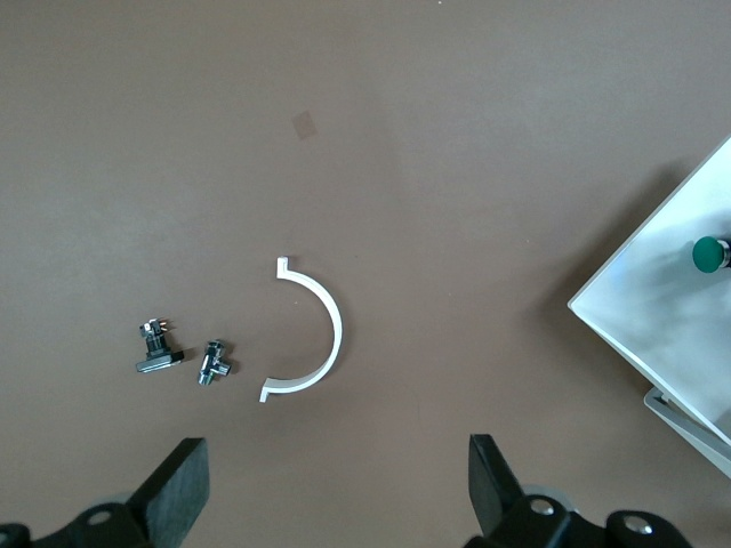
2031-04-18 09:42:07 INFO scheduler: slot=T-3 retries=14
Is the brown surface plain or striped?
Plain

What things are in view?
A white curved piece, two small dark and metallic fittings, a white container, a green-topped item and two black gripper fingers.

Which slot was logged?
Slot T-3

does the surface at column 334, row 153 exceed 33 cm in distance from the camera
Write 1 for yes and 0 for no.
1

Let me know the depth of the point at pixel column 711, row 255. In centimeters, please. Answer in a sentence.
The estimated depth of the point at pixel column 711, row 255 from the camera is 48.7 cm.

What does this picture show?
A gripper's two black fingers are over a brown surface with a few small parts on it and a white container to the right.

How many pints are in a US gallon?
Eight pints

